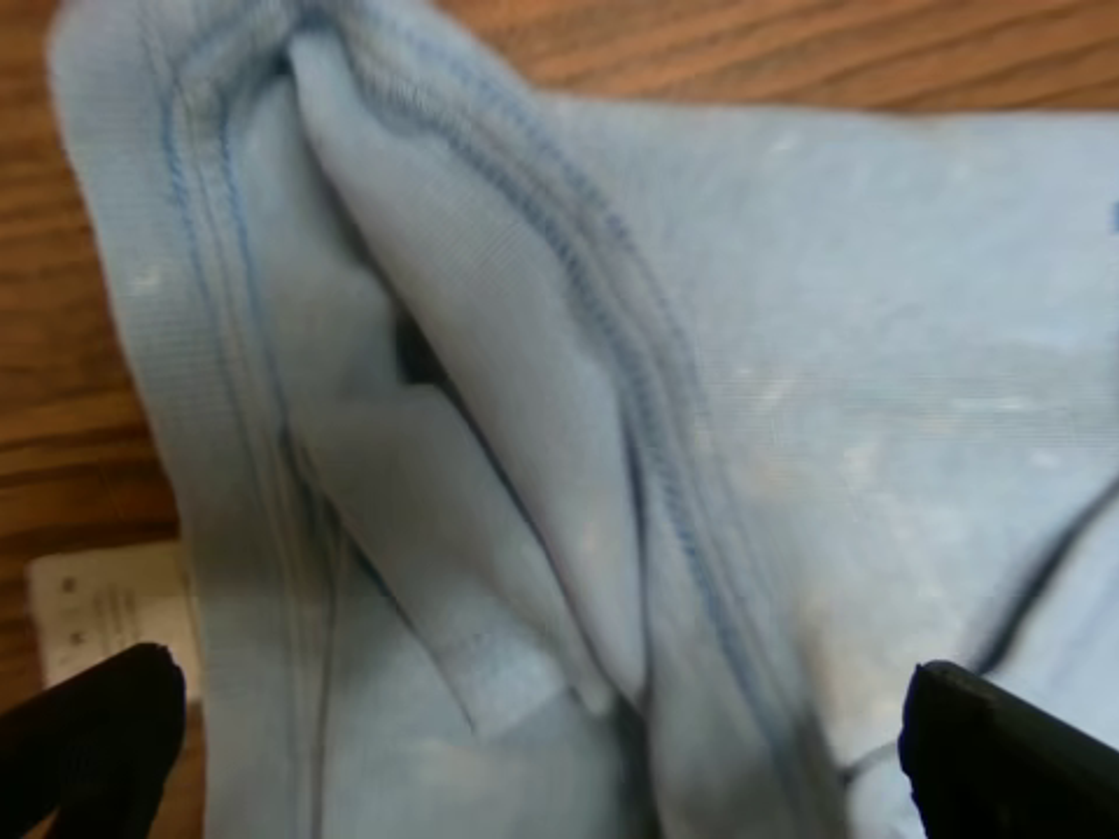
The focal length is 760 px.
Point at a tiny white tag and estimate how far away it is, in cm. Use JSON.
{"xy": [108, 595], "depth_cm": 11.9}
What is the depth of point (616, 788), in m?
0.125
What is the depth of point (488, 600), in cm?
12.0
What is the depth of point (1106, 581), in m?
0.123
